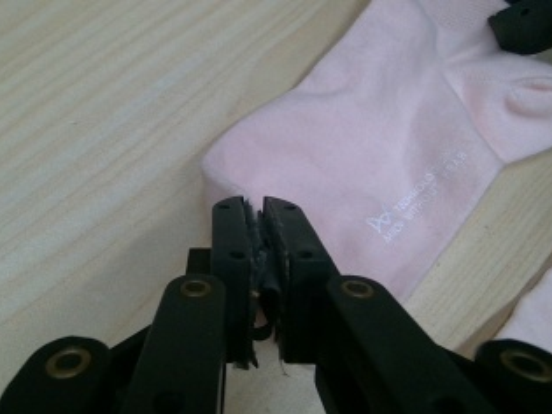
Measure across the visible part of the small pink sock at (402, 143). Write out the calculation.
Physical span ≈ 7.8 cm
Endpoints: (322, 60), (469, 211)
Span in pixels = √((469 - 322)² + (211 - 60)²) = 211 px
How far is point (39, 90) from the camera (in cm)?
13.7
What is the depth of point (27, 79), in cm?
13.7
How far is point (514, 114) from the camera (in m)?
0.149
